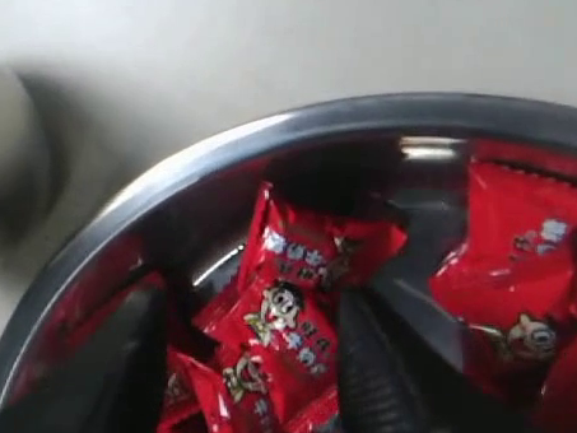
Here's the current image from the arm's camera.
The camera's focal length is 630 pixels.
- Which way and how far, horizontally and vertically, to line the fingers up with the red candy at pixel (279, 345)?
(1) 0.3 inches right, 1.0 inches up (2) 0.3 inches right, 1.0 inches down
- 2
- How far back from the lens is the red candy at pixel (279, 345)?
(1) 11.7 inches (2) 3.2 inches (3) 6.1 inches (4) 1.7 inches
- 3
